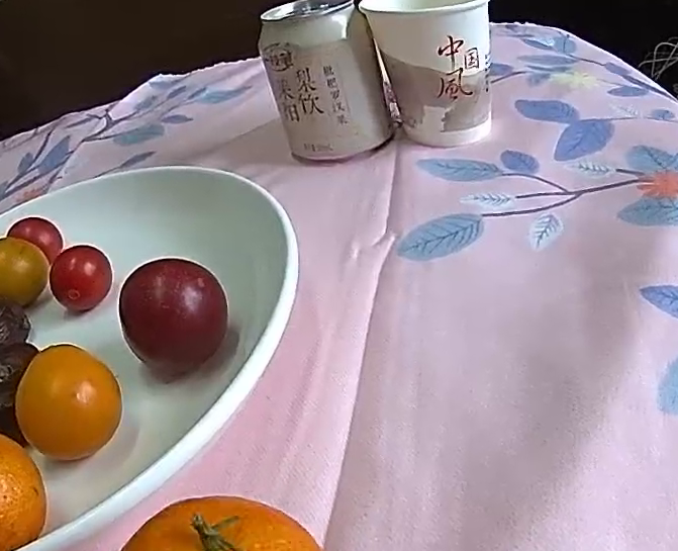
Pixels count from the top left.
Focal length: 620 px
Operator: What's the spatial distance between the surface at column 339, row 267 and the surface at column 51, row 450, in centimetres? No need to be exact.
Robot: My estimate is 14 centimetres.
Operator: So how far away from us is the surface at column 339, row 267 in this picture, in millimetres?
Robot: Roughly 270 millimetres from the viewpoint.
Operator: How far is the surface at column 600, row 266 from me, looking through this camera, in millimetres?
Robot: The depth is 230 millimetres.
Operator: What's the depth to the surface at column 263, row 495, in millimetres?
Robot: That's 180 millimetres.
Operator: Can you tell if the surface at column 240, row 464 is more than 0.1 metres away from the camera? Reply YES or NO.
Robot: YES
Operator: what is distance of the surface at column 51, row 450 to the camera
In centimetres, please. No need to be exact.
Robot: It's roughly 18 centimetres from the lens.
